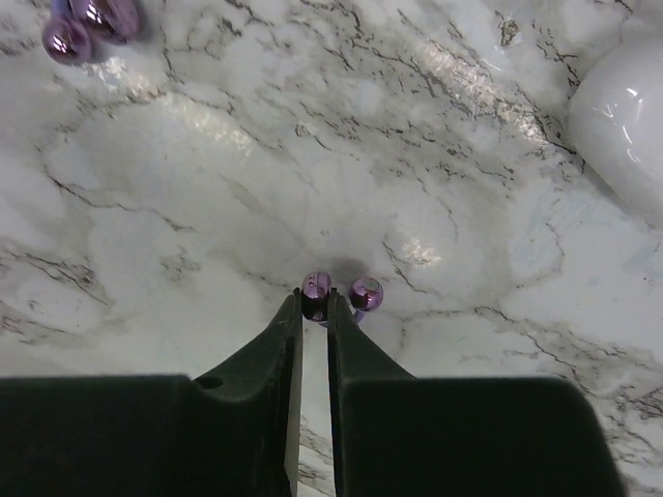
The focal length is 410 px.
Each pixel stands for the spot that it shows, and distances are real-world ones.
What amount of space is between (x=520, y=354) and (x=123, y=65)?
0.617 feet

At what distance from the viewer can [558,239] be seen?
0.497 feet

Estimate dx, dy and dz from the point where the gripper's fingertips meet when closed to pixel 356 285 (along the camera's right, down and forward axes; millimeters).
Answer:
(14, -7, 3)

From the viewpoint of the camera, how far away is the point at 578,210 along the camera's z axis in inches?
5.75

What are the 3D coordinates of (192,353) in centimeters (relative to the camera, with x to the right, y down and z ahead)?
(-6.4, 4.6, 18.2)

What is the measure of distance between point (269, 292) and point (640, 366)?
0.543 ft

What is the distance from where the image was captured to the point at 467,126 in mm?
134

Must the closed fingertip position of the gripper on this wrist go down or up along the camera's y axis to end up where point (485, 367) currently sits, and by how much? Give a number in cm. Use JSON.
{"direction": "down", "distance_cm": 3.2}

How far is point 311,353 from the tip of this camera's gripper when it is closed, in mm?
41

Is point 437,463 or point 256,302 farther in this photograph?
point 256,302

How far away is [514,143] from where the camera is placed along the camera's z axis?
0.136m

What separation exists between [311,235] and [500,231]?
0.071 meters

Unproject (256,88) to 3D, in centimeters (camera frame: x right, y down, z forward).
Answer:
(-2.5, -5.2, 13.1)

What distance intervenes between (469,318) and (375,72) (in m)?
0.103

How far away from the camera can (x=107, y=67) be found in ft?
0.424

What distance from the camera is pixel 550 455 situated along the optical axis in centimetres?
3.0

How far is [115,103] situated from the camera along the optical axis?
5.28 inches

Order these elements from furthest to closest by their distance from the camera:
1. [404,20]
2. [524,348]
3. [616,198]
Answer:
1. [524,348]
2. [616,198]
3. [404,20]

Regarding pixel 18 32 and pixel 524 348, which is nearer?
pixel 18 32

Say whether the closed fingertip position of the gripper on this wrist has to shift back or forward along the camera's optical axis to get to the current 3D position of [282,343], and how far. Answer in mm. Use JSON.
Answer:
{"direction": "back", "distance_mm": 51}

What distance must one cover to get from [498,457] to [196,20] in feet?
0.450

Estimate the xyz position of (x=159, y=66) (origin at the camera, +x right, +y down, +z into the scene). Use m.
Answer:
(-0.056, -0.059, 0.129)

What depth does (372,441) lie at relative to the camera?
1.42 inches

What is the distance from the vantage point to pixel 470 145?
13.7 centimetres

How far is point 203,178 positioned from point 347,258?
0.061 meters

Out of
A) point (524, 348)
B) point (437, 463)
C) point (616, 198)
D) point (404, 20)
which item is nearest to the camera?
point (437, 463)

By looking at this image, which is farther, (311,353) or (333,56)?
(311,353)
